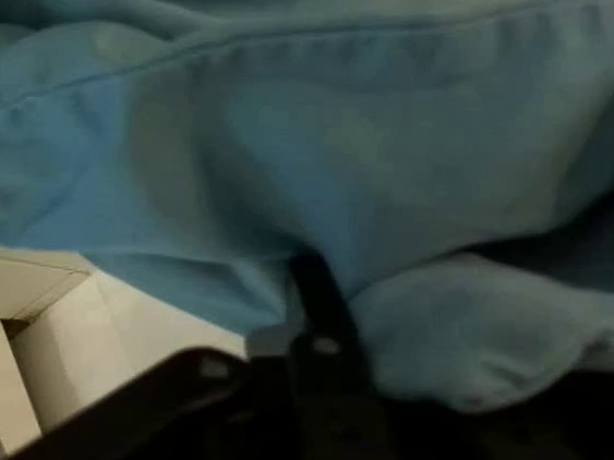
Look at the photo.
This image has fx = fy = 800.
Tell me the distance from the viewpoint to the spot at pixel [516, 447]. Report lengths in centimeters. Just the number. 9.9
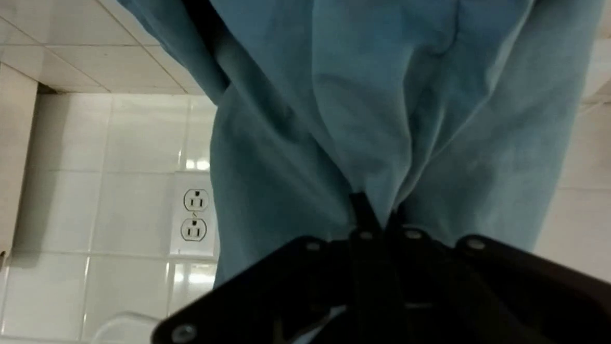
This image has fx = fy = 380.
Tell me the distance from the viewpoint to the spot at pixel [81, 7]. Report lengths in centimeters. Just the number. 33.9
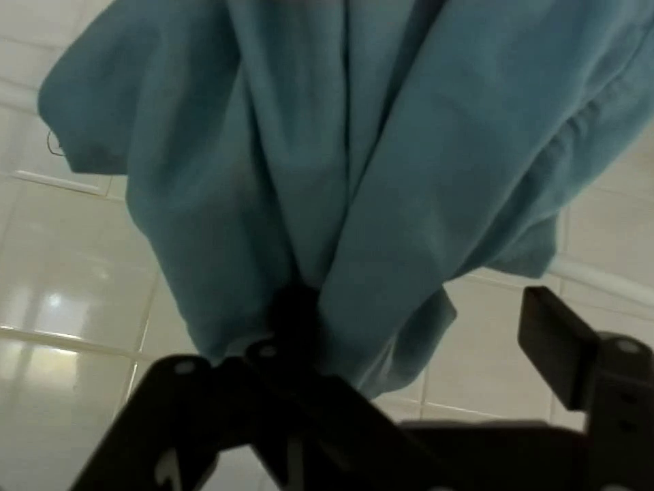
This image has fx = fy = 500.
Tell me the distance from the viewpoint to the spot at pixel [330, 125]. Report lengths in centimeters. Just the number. 12.2
